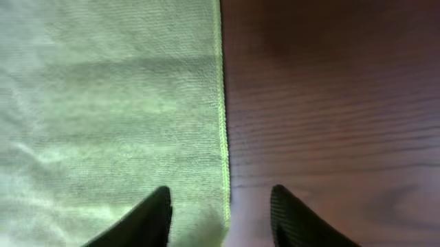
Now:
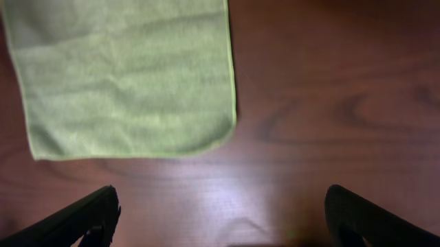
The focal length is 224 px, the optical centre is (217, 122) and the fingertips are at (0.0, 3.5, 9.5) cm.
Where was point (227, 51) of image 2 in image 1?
[219, 121]
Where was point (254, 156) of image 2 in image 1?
out of view
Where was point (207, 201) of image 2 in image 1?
out of view
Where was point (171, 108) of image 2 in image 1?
[128, 197]
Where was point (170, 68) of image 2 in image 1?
[125, 140]
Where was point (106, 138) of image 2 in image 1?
[26, 232]
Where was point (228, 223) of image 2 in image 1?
out of view
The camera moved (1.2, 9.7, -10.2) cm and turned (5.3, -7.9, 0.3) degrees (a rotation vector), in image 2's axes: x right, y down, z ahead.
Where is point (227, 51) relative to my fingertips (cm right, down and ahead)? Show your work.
Match in image 1: (219, 121)
Lens distortion: small
Without the rotation = (219, 121) rotated by (-5.3, 7.9, -0.3) degrees = (250, 142)
Disparity in y = 142 - 51 = 91 px
Pixels from centre = 142 - 122 = 20 px
Depth = (focal length * move down - pixels from centre * move ahead) / disparity = (224 * 9.7 - 20 * (-10.2)) / 91 = (2172.8 - (-204)) / 91 = 2376.8 / 91 = 26.1 cm
Right of the camera ~ 1.2 cm
Down from the camera ~ -8.4 cm
Offset = (right, down, depth) - fingertips = (1.2, -8.4, 26.1) - (0.0, 3.5, 9.5) = (1.2, -11.9, 16.6) cm
Between the fingers? no
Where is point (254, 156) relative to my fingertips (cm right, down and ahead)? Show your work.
Match in image 1: out of view, so can't triangulate
Depth ~ 28.0 cm
Right of the camera = (x - centre x) * depth / focal length = (254 - 217) * 28.0 / 224 = 4.6 cm
Down from the camera = (y - centre y) * depth / focal length = (156 - 122) * 28.0 / 224 = 4.2 cm
Offset = (right, down, depth) - fingertips = (4.6, 4.2, 28.0) - (0.0, 3.5, 9.5) = (4.6, 0.7, 18.5) cm
Between the fingers? no
